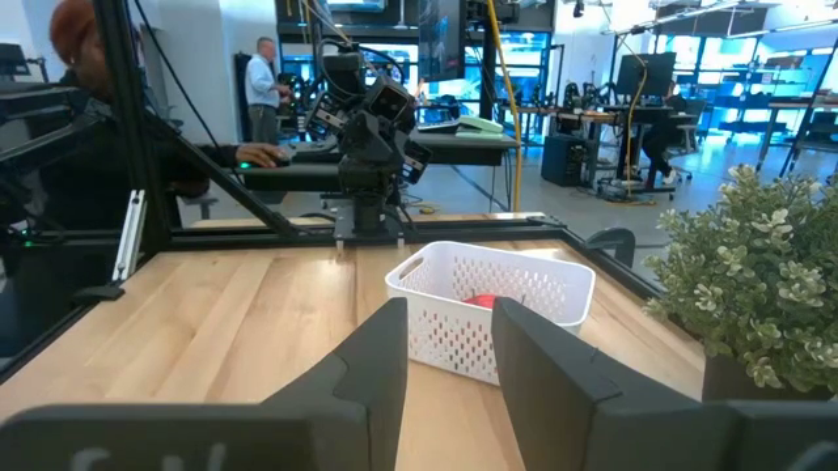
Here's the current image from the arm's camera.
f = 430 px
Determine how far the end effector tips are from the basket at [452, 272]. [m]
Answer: roughly 0.433m
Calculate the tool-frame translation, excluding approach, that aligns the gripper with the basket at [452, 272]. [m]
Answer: 0.036m right and 0.174m down
